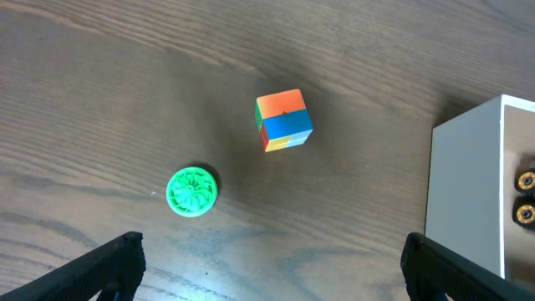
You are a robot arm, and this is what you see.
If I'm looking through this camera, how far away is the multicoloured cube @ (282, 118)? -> ~28.5 cm
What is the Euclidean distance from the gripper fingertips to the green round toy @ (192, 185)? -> ~20.4 cm
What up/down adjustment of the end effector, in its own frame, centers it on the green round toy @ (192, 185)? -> down by 8.4 cm
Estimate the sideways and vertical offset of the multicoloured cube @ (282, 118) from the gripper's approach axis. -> right by 1.4 cm and down by 2.2 cm
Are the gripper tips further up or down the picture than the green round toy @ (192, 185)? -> down
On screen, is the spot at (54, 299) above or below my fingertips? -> below
